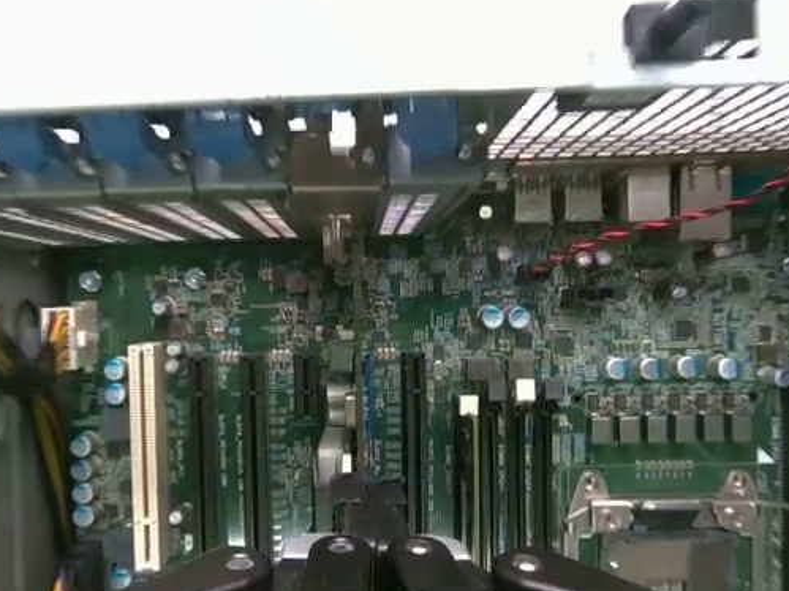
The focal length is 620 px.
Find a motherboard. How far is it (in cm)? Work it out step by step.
Location: (570, 386)
Edges: (74, 375), (782, 406)
Apparent span = sqrt((782 - 74)^2 + (406 - 375)^2) = 709 px
Real span: about 27.4 cm
Depth = focal length * real span / apparent span = 620 * 27.4 / 709 = 24.0 cm
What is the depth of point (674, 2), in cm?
8.9
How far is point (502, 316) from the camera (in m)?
0.234
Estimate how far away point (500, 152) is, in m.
0.194
